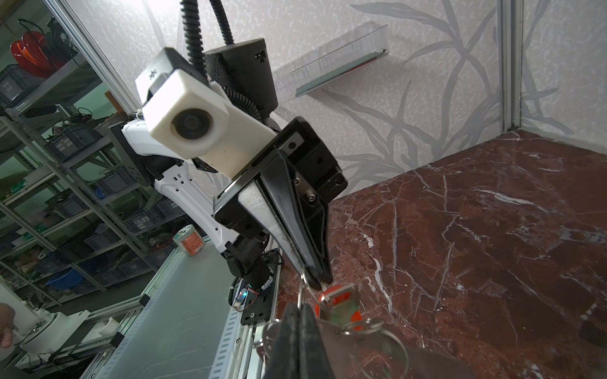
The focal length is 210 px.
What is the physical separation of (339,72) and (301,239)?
0.497m

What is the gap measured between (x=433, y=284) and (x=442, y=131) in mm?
500

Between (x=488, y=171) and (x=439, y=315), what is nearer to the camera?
(x=439, y=315)

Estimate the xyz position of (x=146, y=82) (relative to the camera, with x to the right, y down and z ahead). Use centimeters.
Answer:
(-8.0, -5.5, 11.4)

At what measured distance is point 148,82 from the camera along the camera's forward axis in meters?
0.114

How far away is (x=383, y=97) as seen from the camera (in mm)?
638

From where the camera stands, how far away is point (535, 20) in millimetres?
489

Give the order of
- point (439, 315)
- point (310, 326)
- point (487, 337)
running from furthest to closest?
point (439, 315) → point (487, 337) → point (310, 326)

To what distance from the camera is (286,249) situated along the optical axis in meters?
0.125

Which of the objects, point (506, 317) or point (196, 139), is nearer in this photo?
point (196, 139)

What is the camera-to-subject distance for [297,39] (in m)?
0.584

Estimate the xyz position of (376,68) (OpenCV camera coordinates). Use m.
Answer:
(0.229, -0.325, 0.605)

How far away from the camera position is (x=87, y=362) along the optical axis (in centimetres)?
65.0

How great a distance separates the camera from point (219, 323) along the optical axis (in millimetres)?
506

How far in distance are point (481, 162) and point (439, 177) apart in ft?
0.320

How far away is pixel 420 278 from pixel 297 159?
35.0cm

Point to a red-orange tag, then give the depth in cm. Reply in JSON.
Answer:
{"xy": [338, 301], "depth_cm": 11.2}

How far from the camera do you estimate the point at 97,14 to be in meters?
0.578

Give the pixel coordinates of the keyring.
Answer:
[358, 356]
